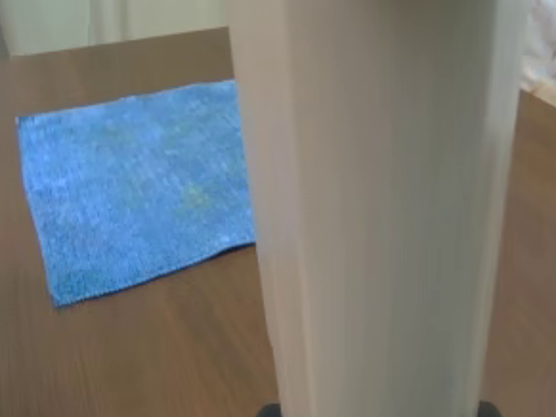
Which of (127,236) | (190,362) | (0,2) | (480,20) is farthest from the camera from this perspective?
(0,2)

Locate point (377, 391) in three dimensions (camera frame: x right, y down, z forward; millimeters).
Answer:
(11, 20, 66)

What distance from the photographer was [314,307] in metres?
0.064

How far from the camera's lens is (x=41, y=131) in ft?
2.073

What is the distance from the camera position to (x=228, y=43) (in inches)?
32.67

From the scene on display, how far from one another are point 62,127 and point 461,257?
2.044ft

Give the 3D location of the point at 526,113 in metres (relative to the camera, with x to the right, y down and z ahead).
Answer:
(0.252, -0.096, 0.608)

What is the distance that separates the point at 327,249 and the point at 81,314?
1.223ft

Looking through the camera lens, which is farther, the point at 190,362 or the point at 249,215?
the point at 249,215

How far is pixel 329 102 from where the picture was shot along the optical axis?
53 mm

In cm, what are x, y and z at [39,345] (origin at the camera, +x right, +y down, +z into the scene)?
(-13.7, 8.0, 38.7)

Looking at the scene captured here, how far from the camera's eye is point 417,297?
0.199ft

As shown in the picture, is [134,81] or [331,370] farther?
[134,81]

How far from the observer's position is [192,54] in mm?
800

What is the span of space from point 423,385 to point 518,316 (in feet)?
1.096

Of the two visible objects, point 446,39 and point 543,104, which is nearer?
point 446,39

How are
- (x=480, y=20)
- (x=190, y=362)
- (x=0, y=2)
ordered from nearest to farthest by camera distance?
(x=480, y=20), (x=190, y=362), (x=0, y=2)

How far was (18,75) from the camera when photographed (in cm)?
76.9

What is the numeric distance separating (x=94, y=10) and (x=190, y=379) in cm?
142.4

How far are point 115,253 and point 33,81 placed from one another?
37.7 centimetres

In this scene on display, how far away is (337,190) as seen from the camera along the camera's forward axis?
0.057 metres

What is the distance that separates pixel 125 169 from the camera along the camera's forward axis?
0.555m

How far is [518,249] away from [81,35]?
4.640 feet
